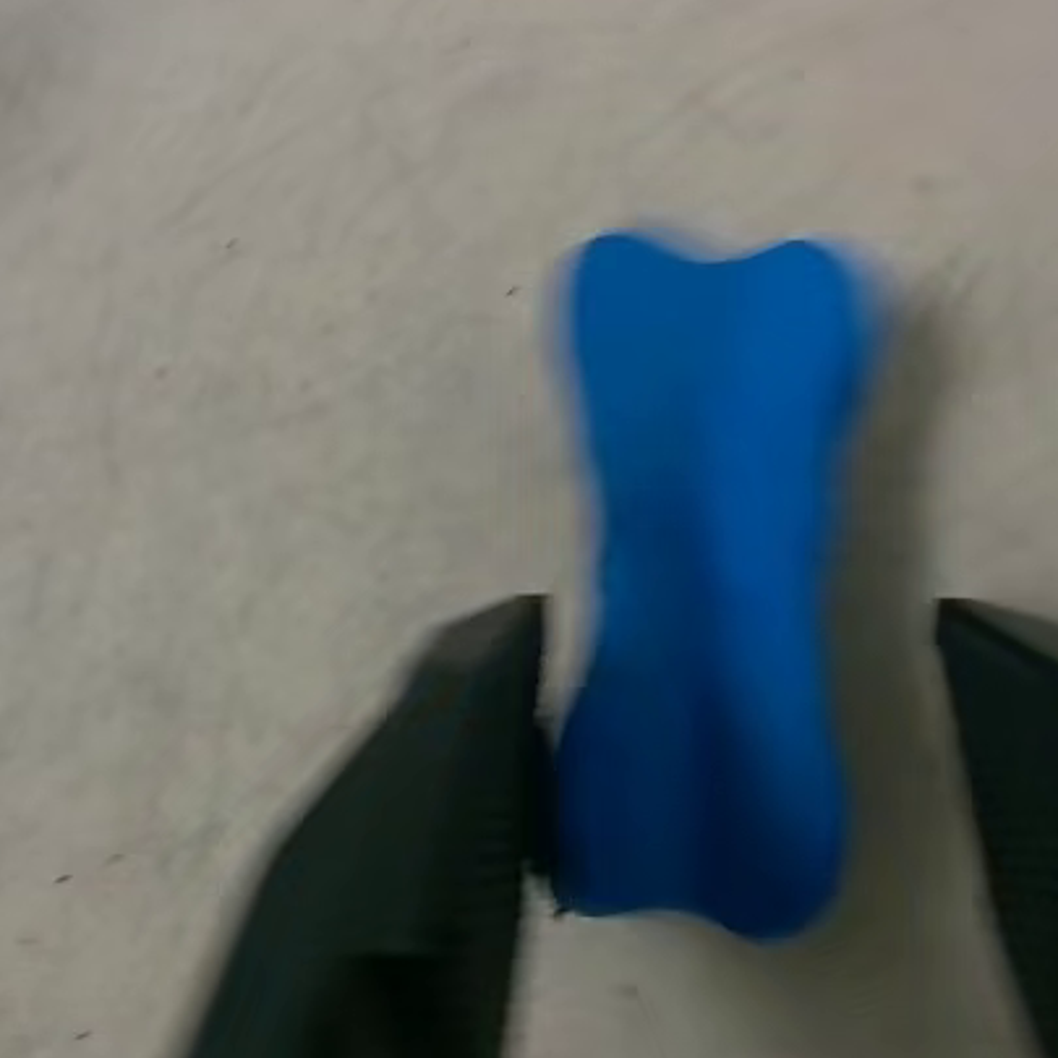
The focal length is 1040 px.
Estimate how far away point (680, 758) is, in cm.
9.2
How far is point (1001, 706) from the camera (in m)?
0.089
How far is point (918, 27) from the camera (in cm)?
14.5
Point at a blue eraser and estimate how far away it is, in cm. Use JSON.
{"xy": [722, 374], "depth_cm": 11.1}
